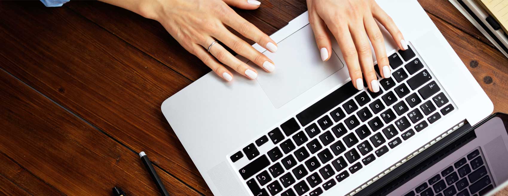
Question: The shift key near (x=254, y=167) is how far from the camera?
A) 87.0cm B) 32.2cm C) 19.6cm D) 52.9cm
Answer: D) 52.9cm

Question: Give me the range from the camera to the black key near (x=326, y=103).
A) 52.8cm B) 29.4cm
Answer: A) 52.8cm

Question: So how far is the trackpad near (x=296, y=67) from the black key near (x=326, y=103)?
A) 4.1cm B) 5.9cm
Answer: B) 5.9cm

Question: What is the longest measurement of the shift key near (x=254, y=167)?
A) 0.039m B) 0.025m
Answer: A) 0.039m

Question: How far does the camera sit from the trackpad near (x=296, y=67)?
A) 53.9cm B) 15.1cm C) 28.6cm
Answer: A) 53.9cm

